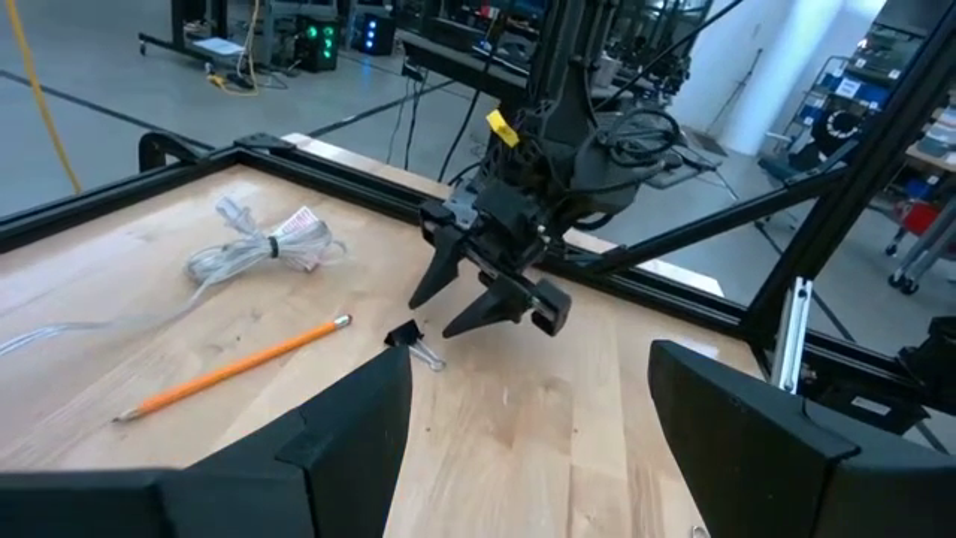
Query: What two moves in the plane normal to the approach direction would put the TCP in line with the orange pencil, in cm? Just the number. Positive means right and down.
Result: (-20.6, 13.1)
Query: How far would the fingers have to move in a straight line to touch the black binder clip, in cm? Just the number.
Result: 34.1
